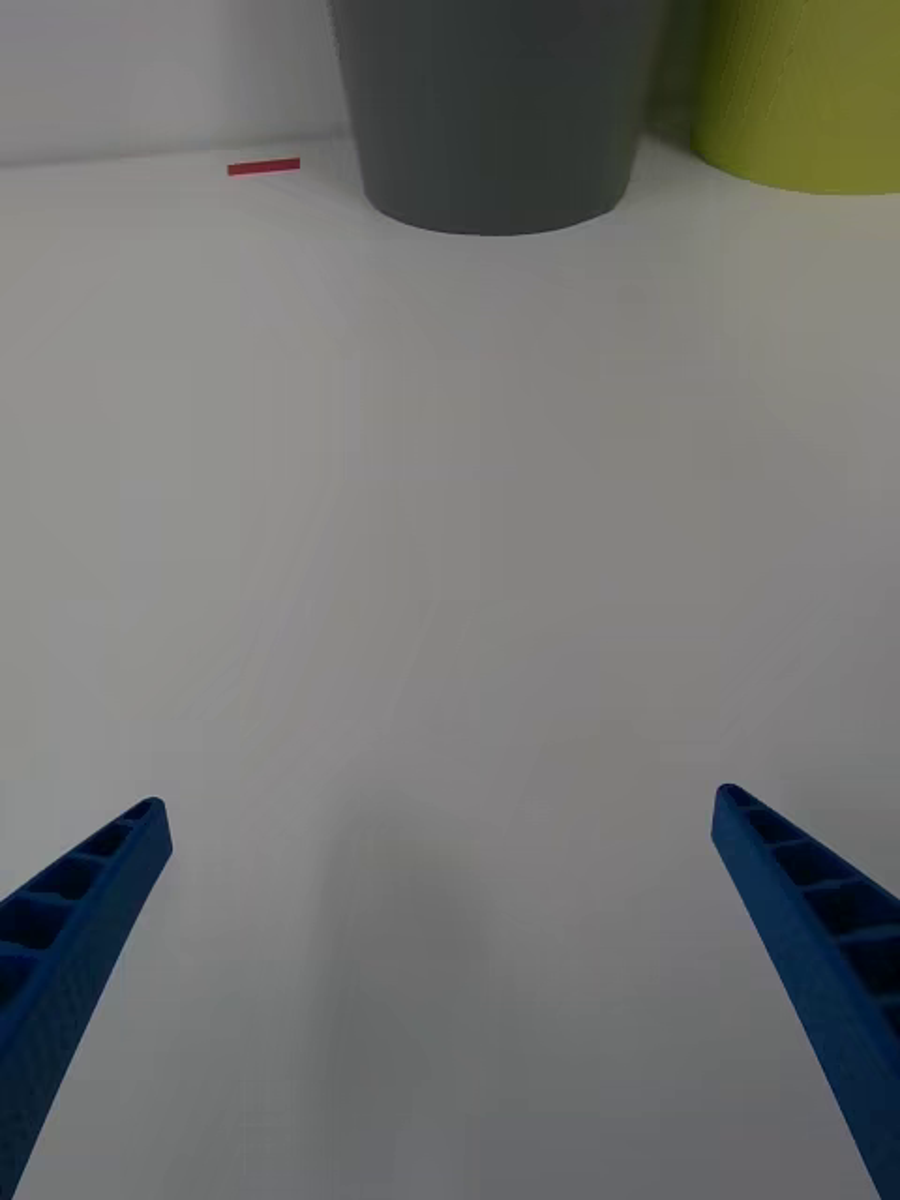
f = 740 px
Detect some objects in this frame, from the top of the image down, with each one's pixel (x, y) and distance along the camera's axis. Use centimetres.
dark gray pot: [477, 117]; 34.3 cm
red strip: [293, 164]; 46.1 cm

